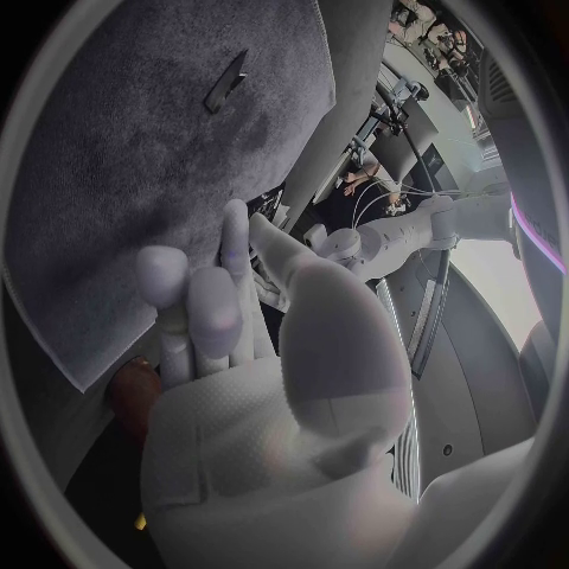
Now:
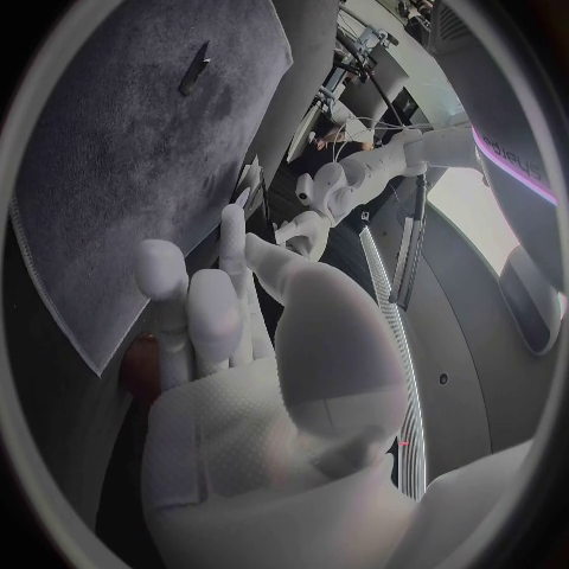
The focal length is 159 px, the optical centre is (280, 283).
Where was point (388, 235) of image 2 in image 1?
[405, 291]
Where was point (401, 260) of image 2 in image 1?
[419, 324]
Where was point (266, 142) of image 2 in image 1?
[297, 184]
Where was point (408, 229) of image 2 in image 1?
[429, 292]
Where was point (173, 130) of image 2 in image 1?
[192, 154]
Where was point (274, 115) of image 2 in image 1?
[309, 157]
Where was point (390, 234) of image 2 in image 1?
[408, 290]
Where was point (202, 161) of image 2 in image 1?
[225, 195]
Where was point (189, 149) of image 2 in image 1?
[210, 179]
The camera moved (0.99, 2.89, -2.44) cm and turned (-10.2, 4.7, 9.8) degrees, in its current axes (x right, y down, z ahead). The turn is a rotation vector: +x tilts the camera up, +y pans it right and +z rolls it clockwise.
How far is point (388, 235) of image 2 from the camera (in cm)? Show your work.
In image 1: (405, 291)
Lens distortion: too large to triangulate
Estimated depth ≈ 225.9 cm
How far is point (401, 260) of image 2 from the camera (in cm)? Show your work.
In image 1: (419, 324)
Lens distortion: too large to triangulate
Estimated depth ≈ 67.0 cm
